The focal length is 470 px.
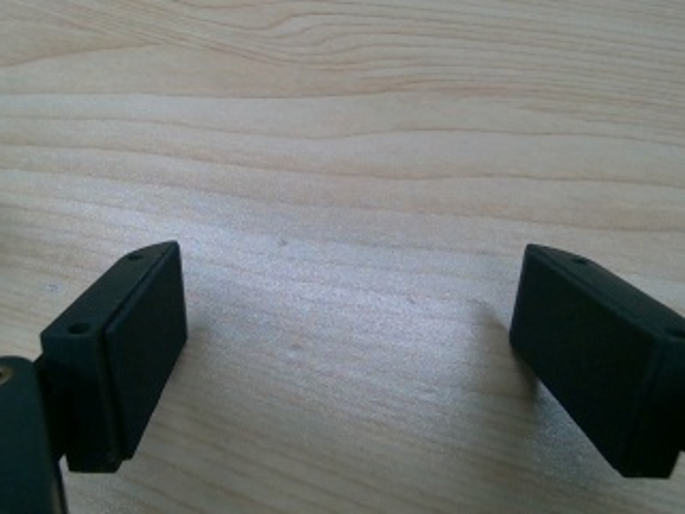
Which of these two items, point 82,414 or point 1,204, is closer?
point 82,414

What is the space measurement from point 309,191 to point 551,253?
0.061m

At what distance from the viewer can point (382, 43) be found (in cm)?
15.2

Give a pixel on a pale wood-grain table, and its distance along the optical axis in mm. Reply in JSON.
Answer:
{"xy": [392, 129], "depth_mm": 135}

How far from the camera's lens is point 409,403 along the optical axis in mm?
98

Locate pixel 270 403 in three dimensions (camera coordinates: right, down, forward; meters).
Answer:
(-0.015, 0.030, 0.096)

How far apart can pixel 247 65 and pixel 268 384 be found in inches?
3.90

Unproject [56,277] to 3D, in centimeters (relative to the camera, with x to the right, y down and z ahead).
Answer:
(-6.8, 0.5, 10.6)

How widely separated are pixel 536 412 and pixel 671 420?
1.39 inches

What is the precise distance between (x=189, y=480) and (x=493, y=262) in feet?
0.274

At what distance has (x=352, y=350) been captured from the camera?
0.103m

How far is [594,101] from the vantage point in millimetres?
145

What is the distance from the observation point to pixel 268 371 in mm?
99

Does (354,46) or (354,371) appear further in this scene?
(354,46)

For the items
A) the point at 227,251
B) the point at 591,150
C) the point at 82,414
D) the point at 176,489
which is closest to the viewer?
the point at 82,414

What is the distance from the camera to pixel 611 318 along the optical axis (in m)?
0.070

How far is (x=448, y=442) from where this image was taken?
0.095 m

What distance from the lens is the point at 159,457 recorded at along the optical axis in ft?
0.293
